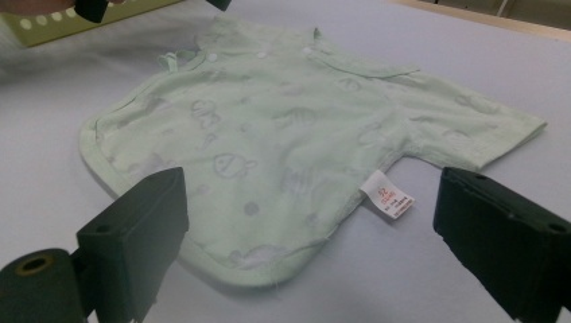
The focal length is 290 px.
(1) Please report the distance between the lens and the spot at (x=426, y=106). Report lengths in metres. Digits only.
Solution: 0.228
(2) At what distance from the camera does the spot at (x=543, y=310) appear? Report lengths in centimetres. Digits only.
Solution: 6.3
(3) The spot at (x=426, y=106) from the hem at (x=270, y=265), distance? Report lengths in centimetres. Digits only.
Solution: 17.3
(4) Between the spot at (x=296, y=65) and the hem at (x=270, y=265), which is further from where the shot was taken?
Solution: spot at (x=296, y=65)
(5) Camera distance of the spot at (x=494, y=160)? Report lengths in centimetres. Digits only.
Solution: 18.8
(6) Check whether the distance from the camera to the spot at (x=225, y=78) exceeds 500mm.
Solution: Nope
